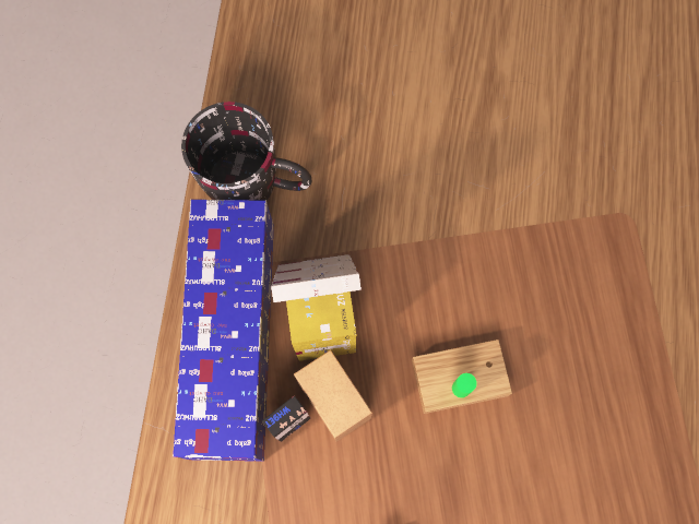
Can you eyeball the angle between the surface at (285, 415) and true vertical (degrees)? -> 90
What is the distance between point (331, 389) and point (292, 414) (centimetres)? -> 4.3
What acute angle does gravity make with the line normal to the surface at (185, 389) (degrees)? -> 0
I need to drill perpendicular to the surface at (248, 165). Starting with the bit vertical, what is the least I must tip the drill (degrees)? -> 0
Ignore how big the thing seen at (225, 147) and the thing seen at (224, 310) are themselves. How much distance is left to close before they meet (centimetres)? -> 0.7
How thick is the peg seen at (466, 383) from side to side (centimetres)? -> 1.8
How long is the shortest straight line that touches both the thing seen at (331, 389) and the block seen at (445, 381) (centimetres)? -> 5.2
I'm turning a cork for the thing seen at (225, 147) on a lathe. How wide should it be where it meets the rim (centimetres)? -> 8.0
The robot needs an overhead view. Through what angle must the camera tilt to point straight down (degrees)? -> 15
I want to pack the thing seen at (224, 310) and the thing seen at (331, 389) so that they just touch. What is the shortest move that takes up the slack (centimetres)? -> 3.1
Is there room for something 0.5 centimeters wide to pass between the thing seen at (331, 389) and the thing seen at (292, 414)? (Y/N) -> Y.
